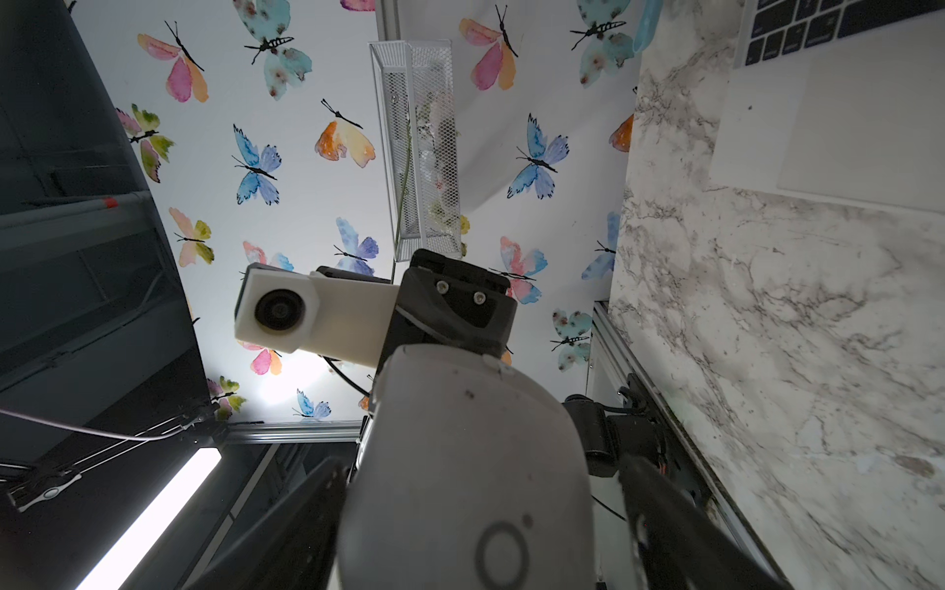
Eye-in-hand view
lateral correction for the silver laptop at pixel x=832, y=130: Right
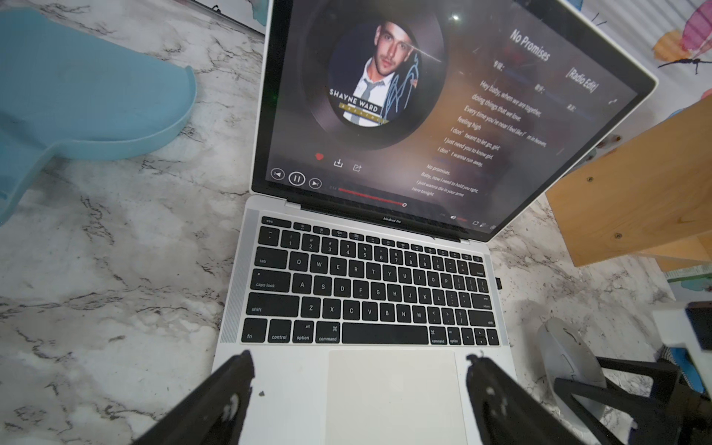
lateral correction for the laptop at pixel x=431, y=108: Right
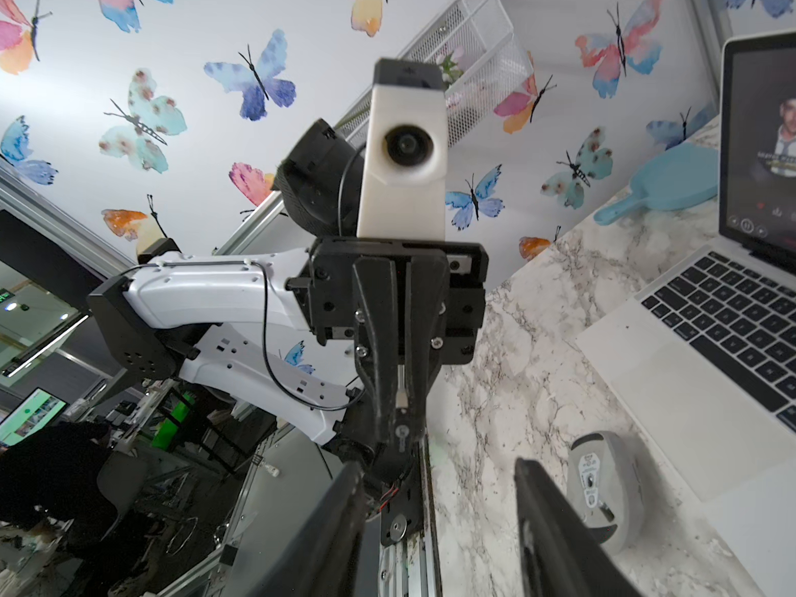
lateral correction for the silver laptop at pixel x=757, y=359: Right
